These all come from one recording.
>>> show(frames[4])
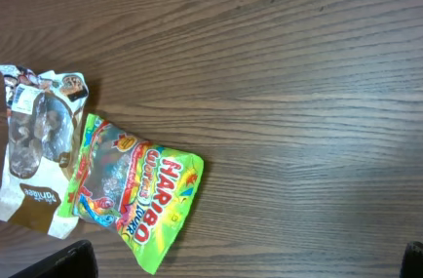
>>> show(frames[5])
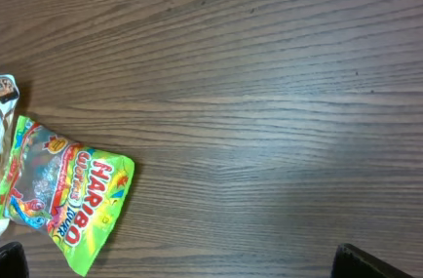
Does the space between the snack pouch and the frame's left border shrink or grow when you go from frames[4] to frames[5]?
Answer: shrink
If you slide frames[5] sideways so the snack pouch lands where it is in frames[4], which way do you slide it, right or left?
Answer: right
